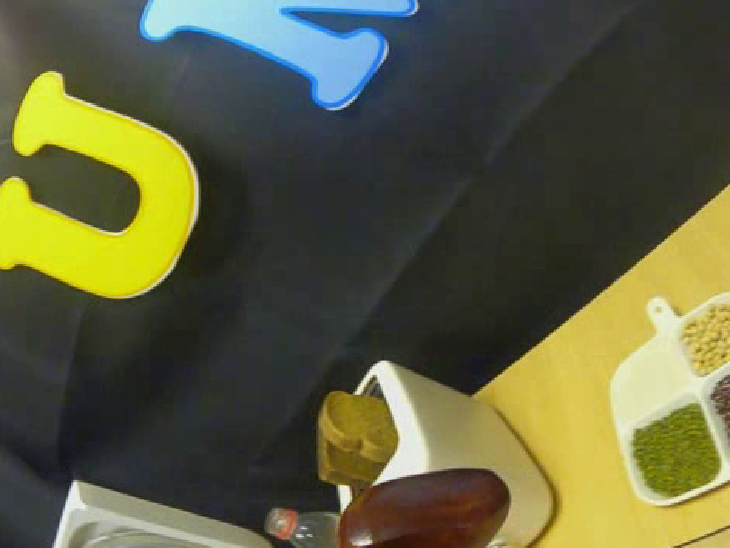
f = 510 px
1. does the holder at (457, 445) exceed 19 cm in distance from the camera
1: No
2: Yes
2
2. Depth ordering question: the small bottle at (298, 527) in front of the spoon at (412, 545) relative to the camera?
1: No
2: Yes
1
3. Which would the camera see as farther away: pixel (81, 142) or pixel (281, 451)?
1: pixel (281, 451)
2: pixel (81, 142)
1
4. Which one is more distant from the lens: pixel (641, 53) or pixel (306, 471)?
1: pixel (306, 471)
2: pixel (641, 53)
1
